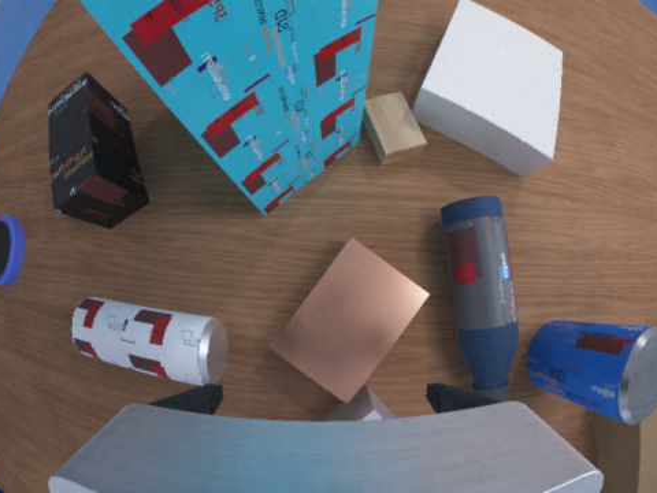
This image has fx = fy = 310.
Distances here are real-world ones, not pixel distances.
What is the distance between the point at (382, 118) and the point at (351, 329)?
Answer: ~168 mm
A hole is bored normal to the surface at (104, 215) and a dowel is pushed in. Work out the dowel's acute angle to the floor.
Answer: ~0°
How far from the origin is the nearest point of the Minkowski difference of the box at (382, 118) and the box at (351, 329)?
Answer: ~72 mm
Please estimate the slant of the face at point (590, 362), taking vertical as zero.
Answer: ~0°
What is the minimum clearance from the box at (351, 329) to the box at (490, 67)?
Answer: ~128 mm
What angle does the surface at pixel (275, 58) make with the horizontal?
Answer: ~90°
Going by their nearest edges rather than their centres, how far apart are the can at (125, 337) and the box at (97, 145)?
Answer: ~66 mm
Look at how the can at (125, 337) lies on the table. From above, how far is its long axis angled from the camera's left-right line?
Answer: ~4°
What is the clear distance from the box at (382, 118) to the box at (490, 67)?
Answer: ~5 mm
